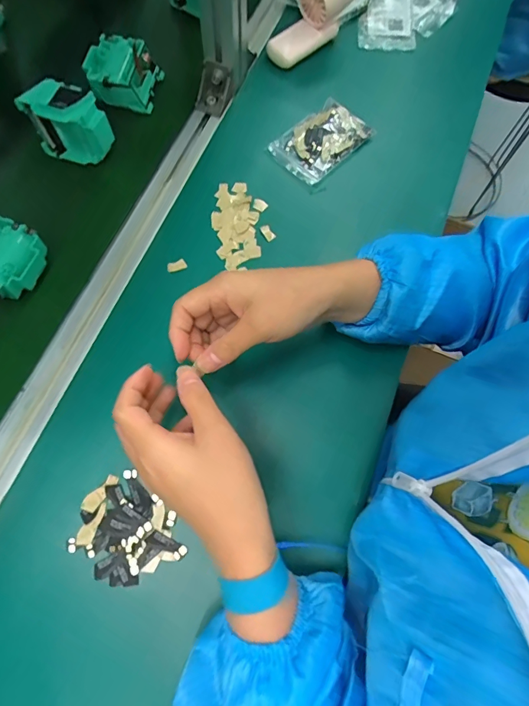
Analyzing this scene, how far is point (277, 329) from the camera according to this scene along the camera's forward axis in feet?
1.025

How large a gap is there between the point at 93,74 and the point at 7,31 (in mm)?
191

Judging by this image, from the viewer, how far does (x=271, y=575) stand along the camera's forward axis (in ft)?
0.876

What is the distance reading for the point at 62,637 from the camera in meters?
0.567

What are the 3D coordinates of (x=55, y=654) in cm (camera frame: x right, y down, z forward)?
(-28.1, 40.6, 55.5)

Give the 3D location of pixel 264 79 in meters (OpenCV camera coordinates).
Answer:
(0.000, -0.341, 0.514)

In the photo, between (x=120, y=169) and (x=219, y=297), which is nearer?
(x=219, y=297)

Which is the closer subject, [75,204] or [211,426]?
[211,426]

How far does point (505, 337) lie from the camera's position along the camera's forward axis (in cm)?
29.9

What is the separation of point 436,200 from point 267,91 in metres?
0.261

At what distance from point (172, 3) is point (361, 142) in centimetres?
33.6

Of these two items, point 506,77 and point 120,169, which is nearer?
point 120,169

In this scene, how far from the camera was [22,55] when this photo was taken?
0.543 m

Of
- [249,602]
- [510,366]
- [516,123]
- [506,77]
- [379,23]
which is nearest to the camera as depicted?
[249,602]

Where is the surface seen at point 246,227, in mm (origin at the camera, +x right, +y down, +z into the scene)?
(-20, -140, 461)

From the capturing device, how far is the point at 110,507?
1.193 feet

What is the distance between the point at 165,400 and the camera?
0.336 meters

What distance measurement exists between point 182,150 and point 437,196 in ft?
1.080

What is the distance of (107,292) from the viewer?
0.423m

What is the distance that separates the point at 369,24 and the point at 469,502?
58.7 centimetres

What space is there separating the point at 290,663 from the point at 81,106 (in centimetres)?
51.6

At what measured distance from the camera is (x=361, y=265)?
34.9 cm

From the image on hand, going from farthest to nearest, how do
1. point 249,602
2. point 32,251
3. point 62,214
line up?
1. point 62,214
2. point 32,251
3. point 249,602
